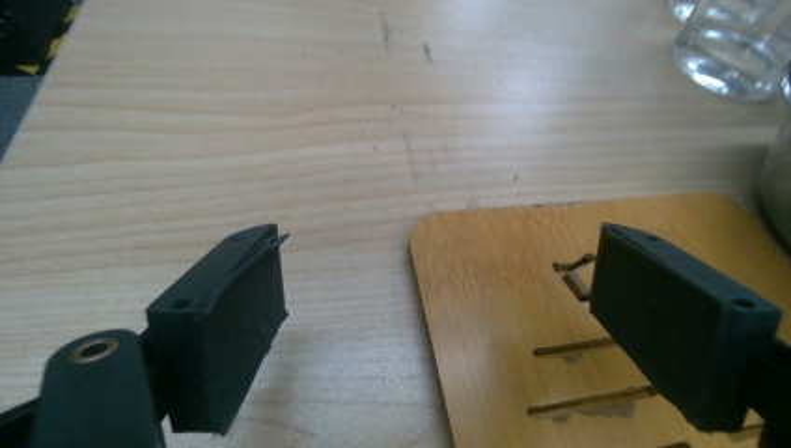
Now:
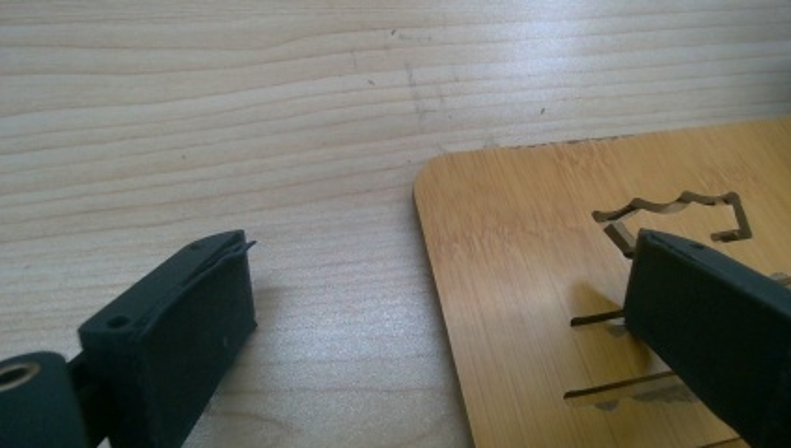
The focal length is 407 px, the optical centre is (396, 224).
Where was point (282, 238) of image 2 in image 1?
[300, 275]
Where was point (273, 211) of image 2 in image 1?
[293, 253]
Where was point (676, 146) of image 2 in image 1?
[620, 212]
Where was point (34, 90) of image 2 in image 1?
[95, 143]
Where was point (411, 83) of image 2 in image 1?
[408, 150]
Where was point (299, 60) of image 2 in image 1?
[316, 127]
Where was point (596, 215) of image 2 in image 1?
[555, 266]
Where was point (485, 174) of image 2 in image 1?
[468, 229]
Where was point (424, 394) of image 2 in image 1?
[415, 408]
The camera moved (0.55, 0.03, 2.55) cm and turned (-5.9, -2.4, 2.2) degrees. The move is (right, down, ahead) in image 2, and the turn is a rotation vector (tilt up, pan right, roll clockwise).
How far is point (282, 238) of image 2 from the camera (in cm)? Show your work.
Same point in image 1: (300, 275)
Lens distortion: small
With the camera's turn undone = (300, 275) rotated by (5.9, 2.4, -2.2) degrees = (320, 236)
Shift in x = 320 - 282 = 38 px
Pixels from centre = 320 - 396 = -76 px
Depth = (focal length * move right - pixels from centre * move ahead) / shift = (407 * 0.55 - (-76) * 2.55) / 38 = (223.85 - (-193.8)) / 38 = 417.65 / 38 = 11.0 cm
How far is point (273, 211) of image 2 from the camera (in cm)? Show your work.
Same point in image 1: (293, 253)
Lens distortion: small
With the camera's turn undone = (293, 253) rotated by (5.9, 2.4, -2.2) degrees = (312, 215)
Shift in x = 312 - 273 = 39 px
Pixels from centre = 312 - 396 = -84 px
Depth = (focal length * move right - pixels from centre * move ahead) / shift = (407 * 0.55 - (-84) * 2.55) / 39 = (223.85 - (-214.2)) / 39 = 438.05 / 39 = 11.2 cm
